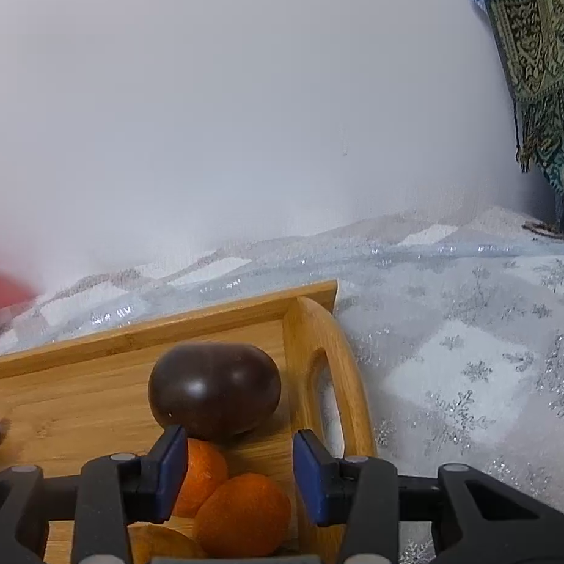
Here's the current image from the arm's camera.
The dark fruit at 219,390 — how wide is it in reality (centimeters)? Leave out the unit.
4.4
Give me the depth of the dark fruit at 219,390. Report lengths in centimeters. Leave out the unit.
20.0
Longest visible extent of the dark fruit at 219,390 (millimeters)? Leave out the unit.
63
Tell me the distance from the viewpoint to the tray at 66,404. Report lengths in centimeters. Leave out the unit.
30.3
